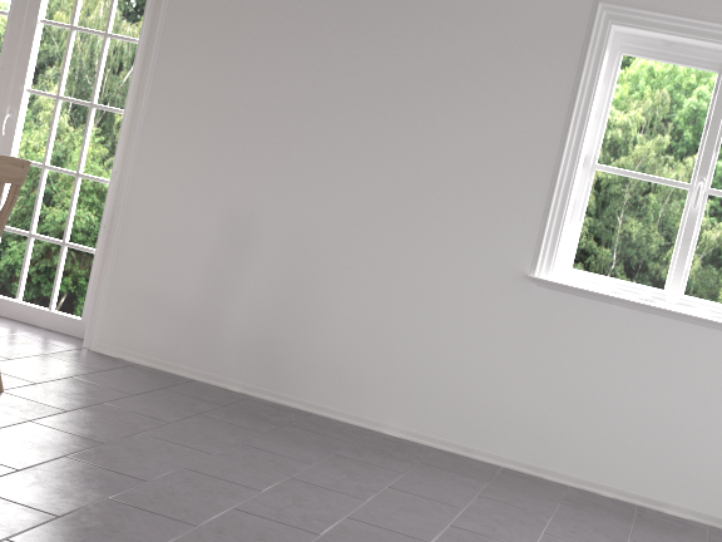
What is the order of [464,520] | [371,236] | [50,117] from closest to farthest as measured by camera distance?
[464,520]
[371,236]
[50,117]

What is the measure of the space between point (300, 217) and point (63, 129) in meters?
1.45

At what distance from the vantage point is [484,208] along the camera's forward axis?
4.93m

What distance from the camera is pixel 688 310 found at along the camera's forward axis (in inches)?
191

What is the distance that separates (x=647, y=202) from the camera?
493 centimetres

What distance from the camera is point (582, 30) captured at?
4.80 m

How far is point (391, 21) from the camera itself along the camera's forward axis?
505 cm

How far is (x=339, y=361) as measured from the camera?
16.9ft

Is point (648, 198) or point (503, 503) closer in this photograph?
point (503, 503)

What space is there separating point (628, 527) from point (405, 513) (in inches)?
40.3

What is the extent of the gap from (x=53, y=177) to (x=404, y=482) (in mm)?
2644

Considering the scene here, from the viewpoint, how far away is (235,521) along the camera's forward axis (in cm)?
343

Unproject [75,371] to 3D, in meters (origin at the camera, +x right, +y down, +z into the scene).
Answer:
(-1.25, 0.44, 4.97)

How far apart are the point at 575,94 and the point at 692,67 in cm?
55

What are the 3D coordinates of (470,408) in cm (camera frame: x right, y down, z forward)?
(49, 62, 496)

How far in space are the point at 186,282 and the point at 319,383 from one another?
0.81 meters

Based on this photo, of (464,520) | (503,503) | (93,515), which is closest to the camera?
(93,515)

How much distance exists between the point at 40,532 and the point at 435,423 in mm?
2330

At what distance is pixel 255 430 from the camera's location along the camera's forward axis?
4605mm

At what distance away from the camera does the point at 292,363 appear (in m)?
5.21

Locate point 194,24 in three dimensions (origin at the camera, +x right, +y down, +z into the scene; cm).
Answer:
(-78, -116, 533)

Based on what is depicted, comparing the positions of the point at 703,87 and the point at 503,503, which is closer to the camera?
the point at 503,503
